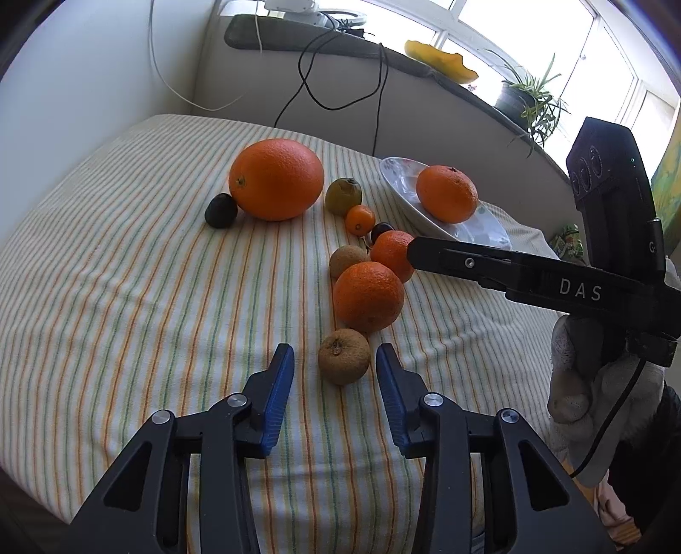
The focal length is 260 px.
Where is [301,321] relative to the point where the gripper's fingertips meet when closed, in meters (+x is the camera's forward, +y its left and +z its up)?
(0.012, 0.018, 0.013)

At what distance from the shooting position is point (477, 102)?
421mm

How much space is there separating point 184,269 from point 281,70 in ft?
1.557

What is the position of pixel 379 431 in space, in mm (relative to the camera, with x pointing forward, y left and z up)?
(114, -22, -74)

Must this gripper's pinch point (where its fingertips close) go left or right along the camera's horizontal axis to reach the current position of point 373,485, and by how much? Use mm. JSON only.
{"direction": "right", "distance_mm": 18}

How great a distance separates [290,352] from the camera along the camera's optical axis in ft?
0.373

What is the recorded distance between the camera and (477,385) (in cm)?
15.1

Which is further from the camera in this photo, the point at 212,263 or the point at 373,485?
the point at 212,263

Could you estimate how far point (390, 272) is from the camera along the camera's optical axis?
139 mm

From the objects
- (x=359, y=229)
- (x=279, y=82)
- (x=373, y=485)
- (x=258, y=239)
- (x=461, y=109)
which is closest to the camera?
(x=373, y=485)

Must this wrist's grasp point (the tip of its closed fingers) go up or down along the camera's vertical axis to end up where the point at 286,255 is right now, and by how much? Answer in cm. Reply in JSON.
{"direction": "up", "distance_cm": 5.3}

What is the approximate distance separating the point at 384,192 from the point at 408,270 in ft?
0.498

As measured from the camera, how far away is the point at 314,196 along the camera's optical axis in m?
0.190

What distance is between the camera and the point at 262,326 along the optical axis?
0.133 meters

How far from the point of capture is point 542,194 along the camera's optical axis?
58.9cm

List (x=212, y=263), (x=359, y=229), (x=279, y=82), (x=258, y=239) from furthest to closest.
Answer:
(x=279, y=82) > (x=359, y=229) > (x=258, y=239) > (x=212, y=263)

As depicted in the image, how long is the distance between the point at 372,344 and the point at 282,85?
517mm

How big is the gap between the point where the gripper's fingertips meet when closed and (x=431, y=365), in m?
0.065

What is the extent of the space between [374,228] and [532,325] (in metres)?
0.204

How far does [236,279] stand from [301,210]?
0.245ft

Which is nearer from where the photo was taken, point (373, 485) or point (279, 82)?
point (373, 485)

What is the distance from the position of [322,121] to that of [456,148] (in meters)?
0.323

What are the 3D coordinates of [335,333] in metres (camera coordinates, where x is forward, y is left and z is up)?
(0.124, 0.000, -0.024)

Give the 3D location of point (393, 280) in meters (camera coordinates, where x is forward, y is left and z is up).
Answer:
(0.136, -0.030, 0.001)

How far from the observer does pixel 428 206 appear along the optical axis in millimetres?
263

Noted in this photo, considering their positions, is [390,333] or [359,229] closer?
[390,333]

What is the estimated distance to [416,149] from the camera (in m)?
0.529
